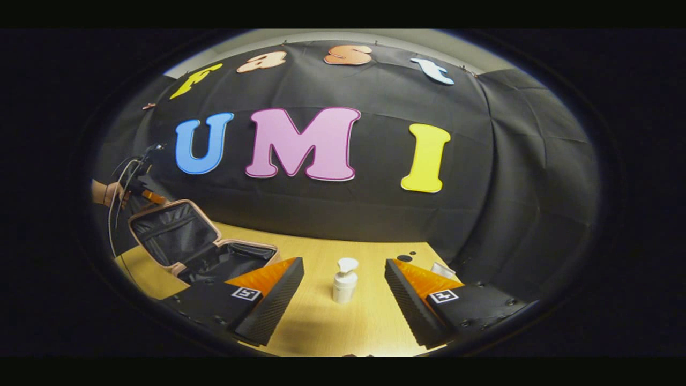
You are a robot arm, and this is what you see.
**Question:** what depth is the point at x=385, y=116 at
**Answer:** Approx. 40.8cm

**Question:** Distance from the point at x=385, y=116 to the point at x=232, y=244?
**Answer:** Approx. 69.2cm

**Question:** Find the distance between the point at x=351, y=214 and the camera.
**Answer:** Approx. 55.1cm

